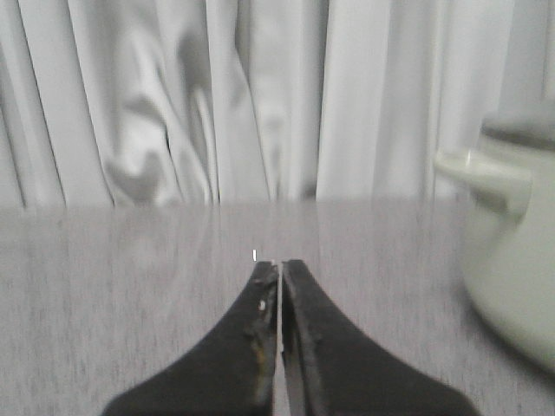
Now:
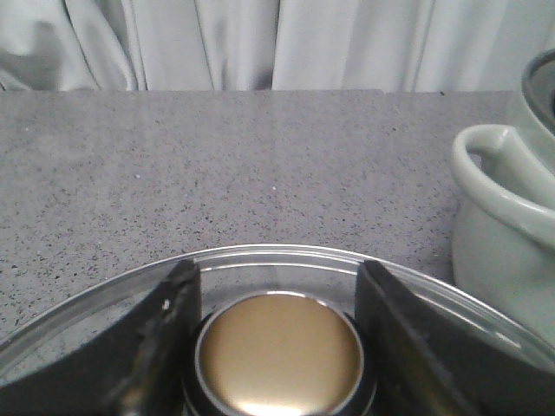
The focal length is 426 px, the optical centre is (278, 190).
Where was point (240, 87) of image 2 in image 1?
[291, 197]
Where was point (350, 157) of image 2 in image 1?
[382, 234]
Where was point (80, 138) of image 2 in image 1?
[172, 226]
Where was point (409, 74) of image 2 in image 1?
[428, 184]
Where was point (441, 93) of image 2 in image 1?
[457, 197]
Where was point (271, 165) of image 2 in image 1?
[318, 239]
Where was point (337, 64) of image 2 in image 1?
[367, 176]
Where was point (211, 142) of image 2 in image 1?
[270, 227]
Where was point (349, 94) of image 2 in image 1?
[379, 199]
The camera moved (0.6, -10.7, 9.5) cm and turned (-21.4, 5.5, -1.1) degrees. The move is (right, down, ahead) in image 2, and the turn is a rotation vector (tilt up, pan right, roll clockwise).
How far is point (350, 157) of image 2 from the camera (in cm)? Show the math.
Match in image 1: (382, 234)
Lens distortion: small
With the camera's turn undone = (382, 234) rotated by (21.4, -5.5, 1.1) degrees = (342, 74)
Disparity in y = 74 - 157 = -83 px
Pixels from centre = 74 - 190 = -116 px
Depth = (focal length × move down - pixels from centre × move ahead) / disparity = (426 × (-10.7) - (-116) × 9.5) / (-83) = (-4558.2 - (-1102)) / (-83) = -3456.2 / (-83) = 41.6 cm
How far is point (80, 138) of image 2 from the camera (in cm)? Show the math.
Match in image 1: (172, 226)
Lens distortion: small
With the camera's turn undone = (172, 226) rotated by (21.4, -5.5, 1.1) degrees = (122, 59)
Disparity in y = 59 - 138 = -79 px
Pixels from centre = 59 - 190 = -131 px
Depth = (focal length × move down - pixels from centre × move ahead) / disparity = (426 × (-10.7) - (-131) × 9.5) / (-79) = (-4558.2 - (-1244.5)) / (-79) = -3313.7 / (-79) = 41.9 cm
